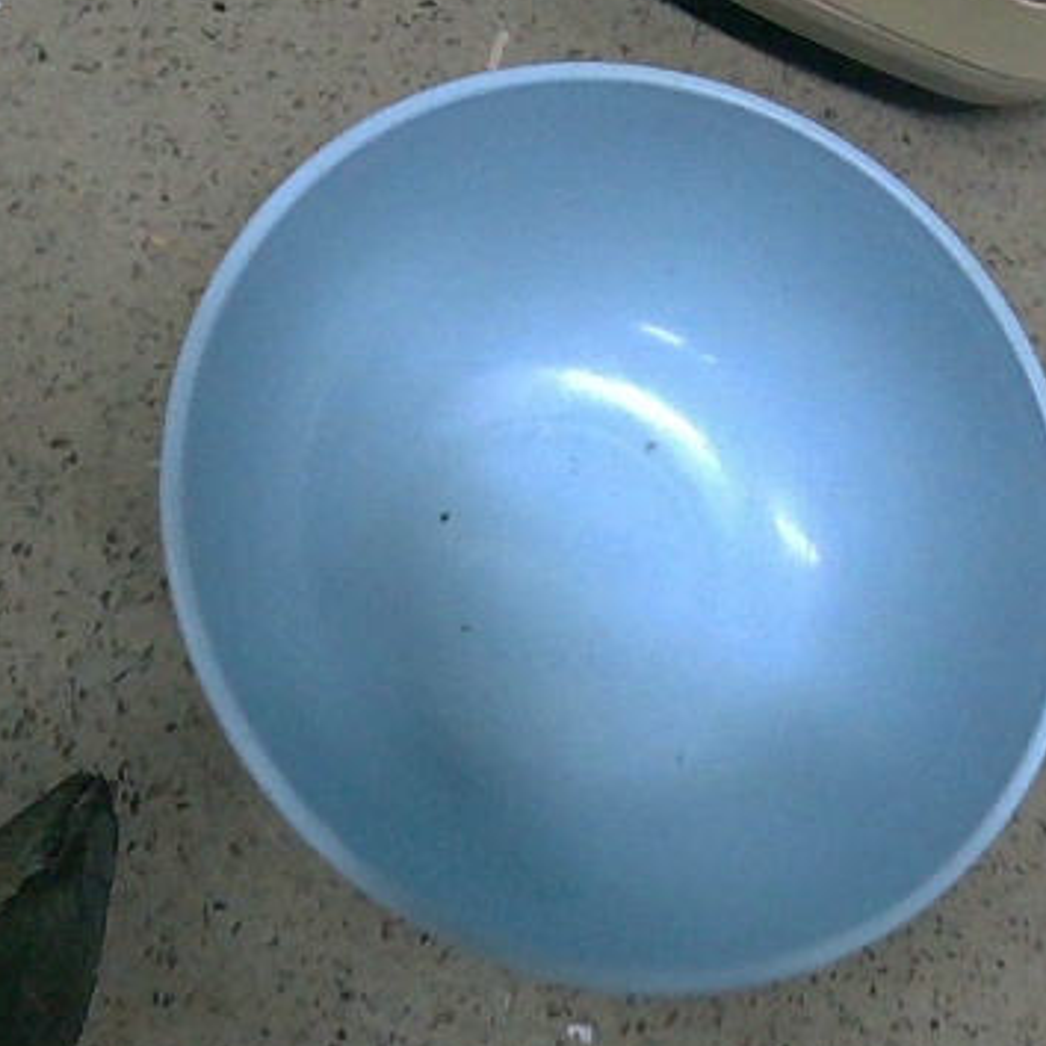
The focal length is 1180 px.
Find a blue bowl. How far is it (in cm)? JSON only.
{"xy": [624, 515], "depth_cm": 22.0}
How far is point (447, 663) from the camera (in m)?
0.207
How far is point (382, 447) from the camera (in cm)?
20.3
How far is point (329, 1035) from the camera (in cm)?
19.0
